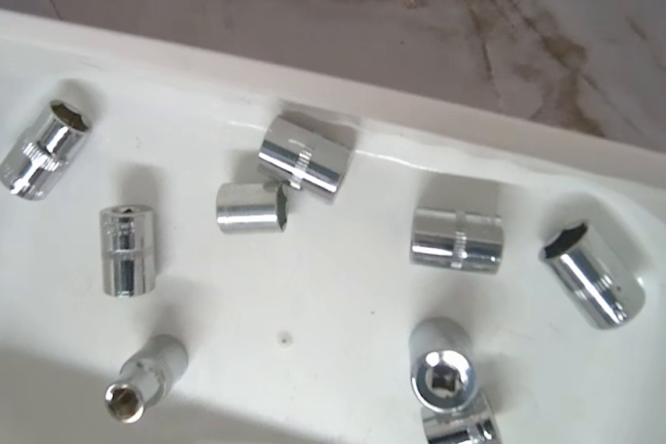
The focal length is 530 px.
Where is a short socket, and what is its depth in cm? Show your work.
Position in the image: (35, 161)
Endpoints: (13, 194), (72, 107)
Apparent span = √((72 - 13)² + (194 - 107)²) = 105 px
Real span ≈ 3.2 cm
Depth = focal length · real span / apparent span = 530 · 3.2 / 105 = 16.2 cm
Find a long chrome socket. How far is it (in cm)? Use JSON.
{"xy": [603, 288], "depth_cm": 14.6}
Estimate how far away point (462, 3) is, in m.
0.159
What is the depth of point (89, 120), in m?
0.177
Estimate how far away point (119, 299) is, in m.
0.187
